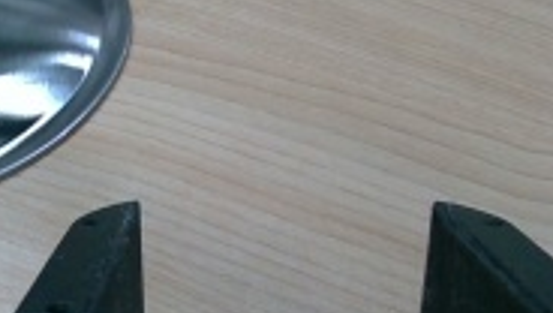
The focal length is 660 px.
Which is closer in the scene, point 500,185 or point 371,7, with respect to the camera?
point 500,185

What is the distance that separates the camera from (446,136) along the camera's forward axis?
211 mm

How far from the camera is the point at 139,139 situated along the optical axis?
0.208 m

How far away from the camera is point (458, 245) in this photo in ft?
0.301

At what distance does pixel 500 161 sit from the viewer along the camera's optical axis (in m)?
0.205

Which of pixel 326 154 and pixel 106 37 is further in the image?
pixel 106 37

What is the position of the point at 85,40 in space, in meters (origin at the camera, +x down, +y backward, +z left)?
(-0.041, -0.230, 0.067)

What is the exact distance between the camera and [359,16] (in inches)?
9.67

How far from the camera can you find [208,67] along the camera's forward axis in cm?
22.9

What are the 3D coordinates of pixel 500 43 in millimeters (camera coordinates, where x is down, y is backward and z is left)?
(-39, -238, -78)

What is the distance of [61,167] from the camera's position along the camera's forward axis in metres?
0.201

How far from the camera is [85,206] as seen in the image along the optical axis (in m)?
0.192

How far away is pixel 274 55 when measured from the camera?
23.3cm

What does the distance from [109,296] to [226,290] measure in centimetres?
9.8

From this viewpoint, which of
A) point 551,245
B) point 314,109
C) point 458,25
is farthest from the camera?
point 458,25

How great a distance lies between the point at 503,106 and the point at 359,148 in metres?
0.051

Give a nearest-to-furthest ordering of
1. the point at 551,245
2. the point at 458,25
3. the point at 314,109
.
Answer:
the point at 551,245
the point at 314,109
the point at 458,25

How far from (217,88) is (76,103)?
1.86 inches

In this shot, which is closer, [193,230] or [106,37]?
[193,230]

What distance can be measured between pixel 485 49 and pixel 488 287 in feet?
0.548

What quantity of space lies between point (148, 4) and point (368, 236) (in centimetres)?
12.6

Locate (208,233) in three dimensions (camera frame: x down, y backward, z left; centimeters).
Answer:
(2.2, -18.7, 2.0)
